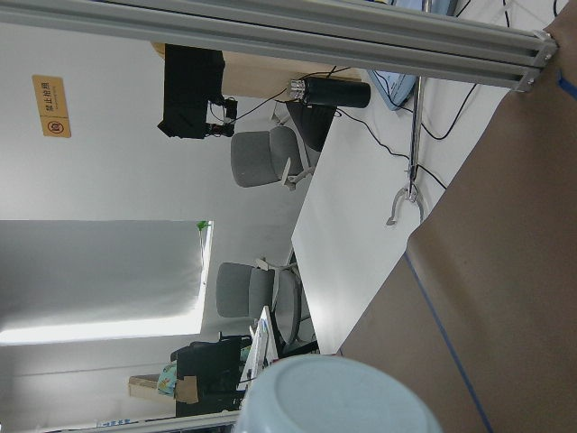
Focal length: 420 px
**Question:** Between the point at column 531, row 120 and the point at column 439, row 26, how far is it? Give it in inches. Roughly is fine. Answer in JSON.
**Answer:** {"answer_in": 8}

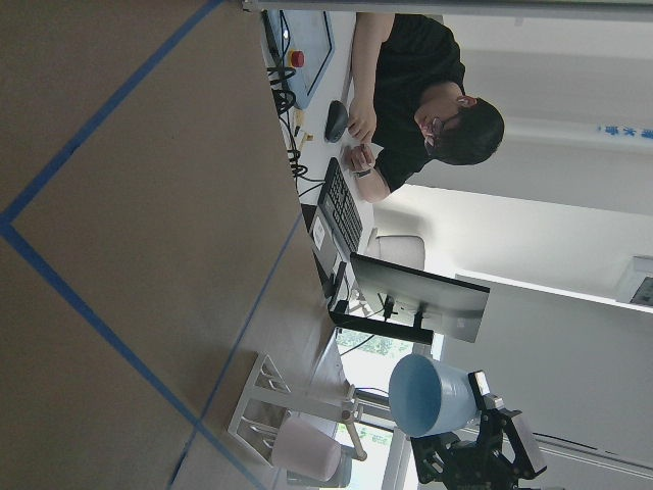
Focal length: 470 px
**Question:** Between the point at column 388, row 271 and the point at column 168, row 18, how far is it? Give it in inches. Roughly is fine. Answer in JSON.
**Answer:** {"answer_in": 29}

